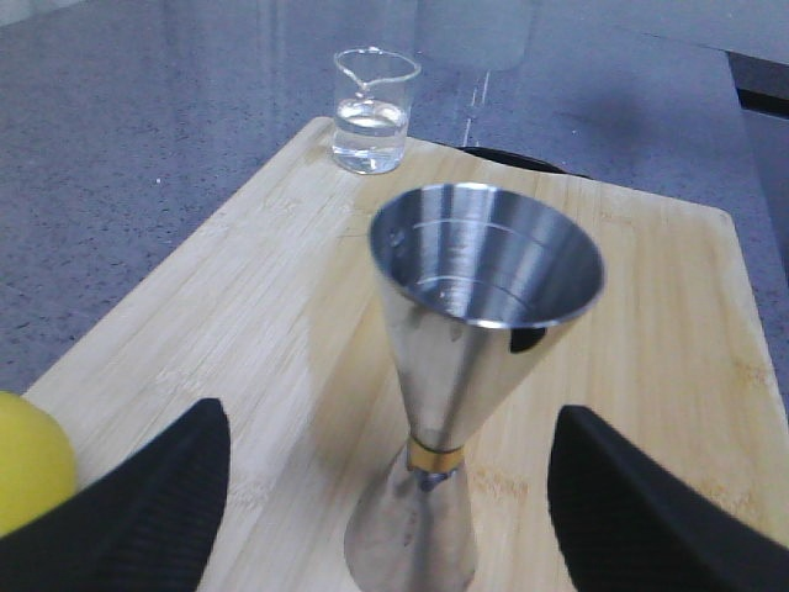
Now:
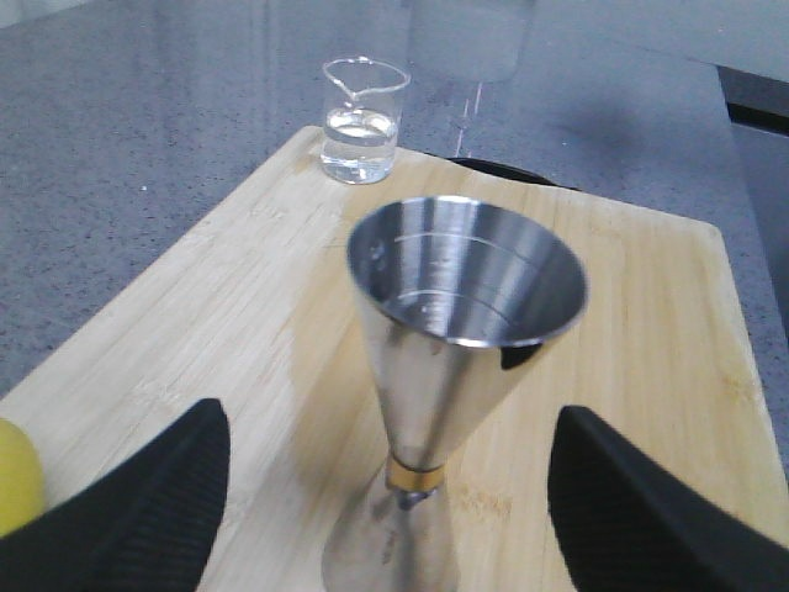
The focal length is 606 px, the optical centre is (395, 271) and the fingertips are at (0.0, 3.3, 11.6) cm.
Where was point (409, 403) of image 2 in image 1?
[430, 386]
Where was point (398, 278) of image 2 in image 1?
[417, 264]
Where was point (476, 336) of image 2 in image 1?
[494, 318]
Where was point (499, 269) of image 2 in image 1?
[517, 254]
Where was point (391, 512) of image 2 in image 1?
[412, 493]
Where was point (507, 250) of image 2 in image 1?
[524, 236]
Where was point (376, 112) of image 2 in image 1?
[387, 102]
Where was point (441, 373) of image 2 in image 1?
[461, 356]
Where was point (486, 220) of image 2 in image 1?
[503, 206]
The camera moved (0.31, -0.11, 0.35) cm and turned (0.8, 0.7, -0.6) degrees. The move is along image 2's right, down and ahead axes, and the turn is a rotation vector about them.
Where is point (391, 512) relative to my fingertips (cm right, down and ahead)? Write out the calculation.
Match in image 1: (412, 493)
Lens distortion: small
Corrected for the turn = (412, 493) rotated by (-0.8, -0.7, 0.6) degrees = (402, 503)
Parallax in x = 402 - 391 = 11 px
Pixels from centre = 402 - 395 = 7 px
Depth = (focal length * move right - pixels from centre * move ahead) / parallax = (606 * 0.31 - 7 * 0.35) / 11 = (187.86 - 2.45) / 11 = 185.41 / 11 = 16.9 cm
Right of the camera = (x - centre x) * depth / focal length = (391 - 395) * 16.9 / 606 = -0.1 cm
Down from the camera = (y - centre y) * depth / focal length = (512 - 271) * 16.9 / 606 = 6.7 cm
Offset = (right, down, depth) - fingertips = (-0.1, 6.7, 16.9) - (0.0, 3.3, 11.6) = (-0.1, 3.4, 5.3) cm
If I closed now, would that point be between the fingertips? no
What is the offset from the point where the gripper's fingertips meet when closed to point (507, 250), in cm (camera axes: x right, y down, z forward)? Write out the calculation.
Match in image 1: (524, 236)
Lens distortion: small
Corrected for the turn = (524, 236) rotated by (-0.8, -0.7, 0.6) degrees = (517, 246)
Parallax in x = 517 - 507 = 10 px
Pixels from centre = 517 - 395 = 122 px
Depth = (focal length * move right - pixels from centre * move ahead) / parallax = (606 * 0.31 - 122 * 0.35) / 10 = (187.86 - 42.7) / 10 = 145.16 / 10 = 14.5 cm
Right of the camera = (x - centre x) * depth / focal length = (507 - 395) * 14.5 / 606 = 2.7 cm
Down from the camera = (y - centre y) * depth / focal length = (250 - 271) * 14.5 / 606 = -0.5 cm
Offset = (right, down, depth) - fingertips = (2.7, -0.5, 14.5) - (0.0, 3.3, 11.6) = (2.7, -3.8, 2.9) cm
If I closed now, would that point be between the fingertips? no
